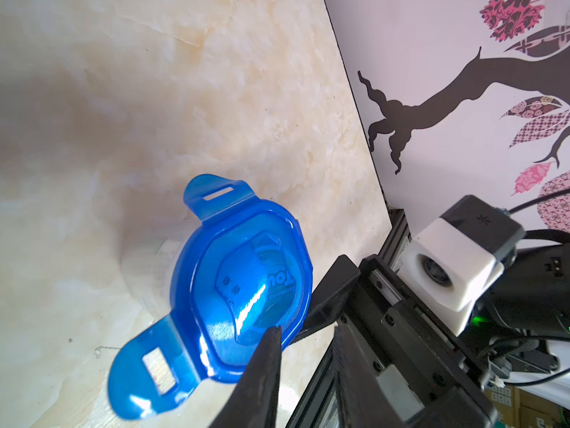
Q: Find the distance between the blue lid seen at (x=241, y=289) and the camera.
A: 0.123m
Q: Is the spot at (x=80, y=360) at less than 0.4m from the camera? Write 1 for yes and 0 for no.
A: 1
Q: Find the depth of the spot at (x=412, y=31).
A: 0.455m
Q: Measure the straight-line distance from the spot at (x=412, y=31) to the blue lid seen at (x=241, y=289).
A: 0.580m
